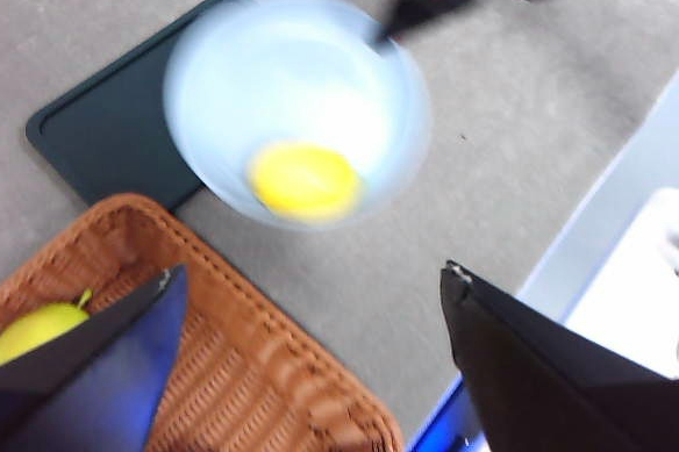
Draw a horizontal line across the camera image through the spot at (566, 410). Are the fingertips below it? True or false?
False.
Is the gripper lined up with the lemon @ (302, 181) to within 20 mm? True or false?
False.
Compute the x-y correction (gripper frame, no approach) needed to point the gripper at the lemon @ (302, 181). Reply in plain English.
It's 8 mm left and 47 mm down.
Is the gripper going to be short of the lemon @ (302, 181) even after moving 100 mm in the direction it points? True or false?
True.
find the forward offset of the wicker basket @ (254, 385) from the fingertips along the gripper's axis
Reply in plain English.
219 mm or so.
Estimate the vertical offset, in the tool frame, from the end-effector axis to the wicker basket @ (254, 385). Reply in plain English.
It's 232 mm down in the gripper's frame.
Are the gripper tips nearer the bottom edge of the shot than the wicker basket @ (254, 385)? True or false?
False.
